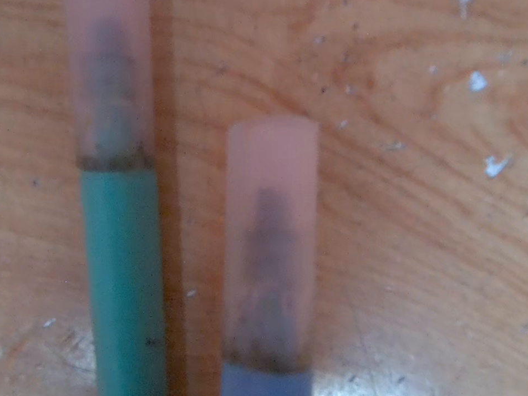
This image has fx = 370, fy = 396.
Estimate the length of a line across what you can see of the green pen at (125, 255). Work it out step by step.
Physical size: about 1.4 cm
Opposite edges: (87, 259), (160, 252)
Size in pixels = sqrt((160 - 87)^2 + (259 - 252)^2) = 73 px
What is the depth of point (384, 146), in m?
0.083
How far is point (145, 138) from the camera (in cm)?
7.5
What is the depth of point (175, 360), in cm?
9.3
